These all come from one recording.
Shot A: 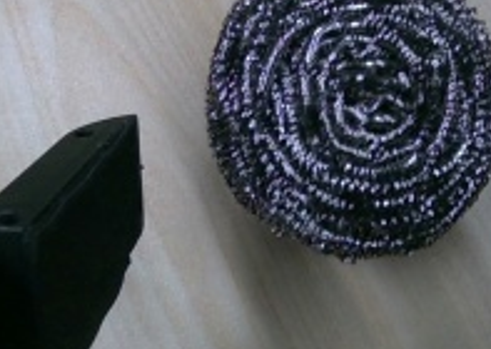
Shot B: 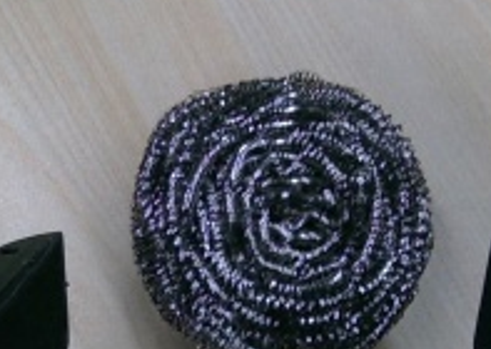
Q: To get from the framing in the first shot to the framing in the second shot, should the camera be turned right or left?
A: Right.
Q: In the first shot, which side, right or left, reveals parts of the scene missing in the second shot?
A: Left.
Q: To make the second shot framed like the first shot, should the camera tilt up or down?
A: Down.
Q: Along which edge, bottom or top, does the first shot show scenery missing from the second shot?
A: Bottom.
